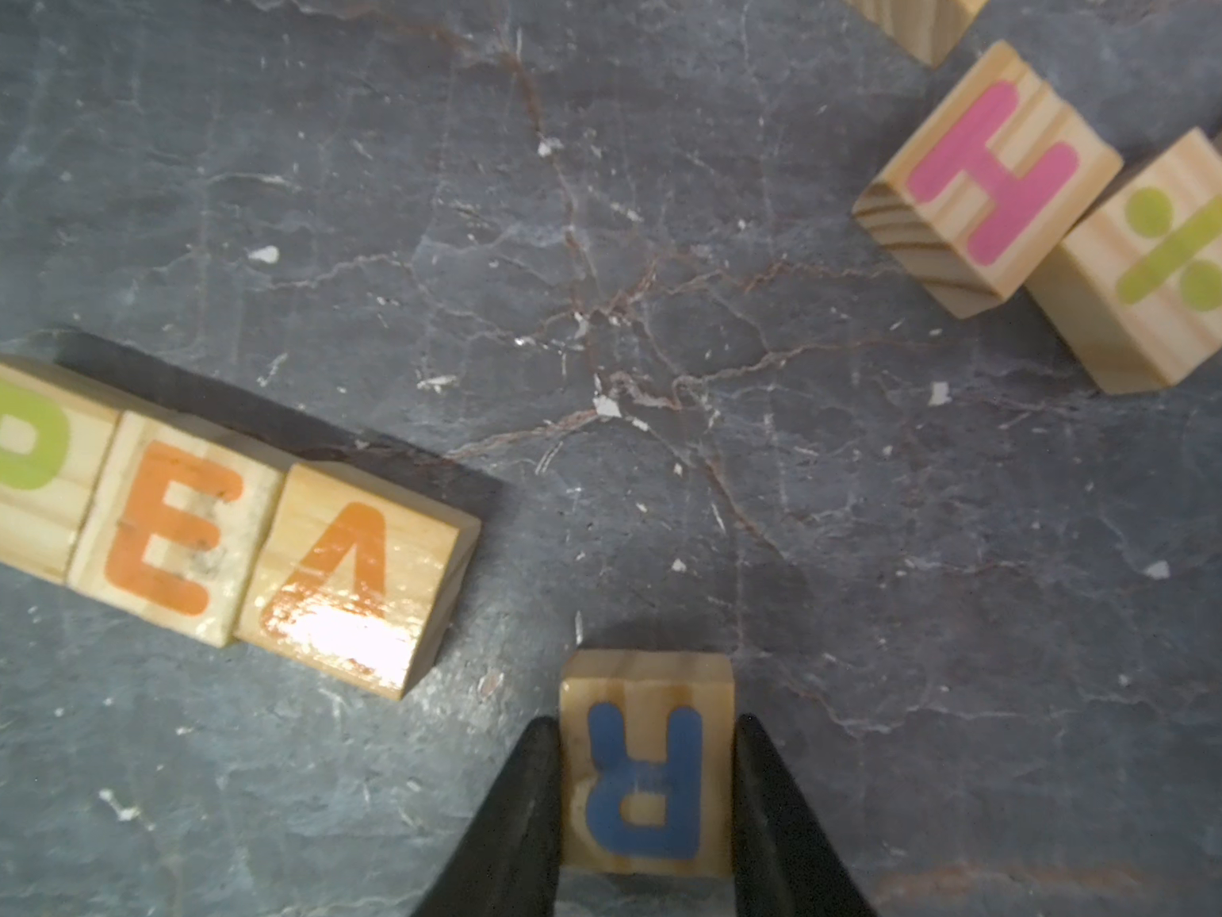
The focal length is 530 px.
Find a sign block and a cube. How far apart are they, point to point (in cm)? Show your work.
Sign block: pixel (1171, 267), depth ≈ 9.0 cm
Cube: pixel (182, 505), depth ≈ 9.0 cm
Gap across the image ≈ 17.2 cm
Depth gap = 9.0 - 9.0 = 0.0 cm
Straight-line distance = √(gap across the image² + depth gap²) = √(17.2² + 0.0²) = 17.2 cm
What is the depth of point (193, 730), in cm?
10.4
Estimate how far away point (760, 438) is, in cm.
10.4
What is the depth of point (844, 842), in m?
0.10
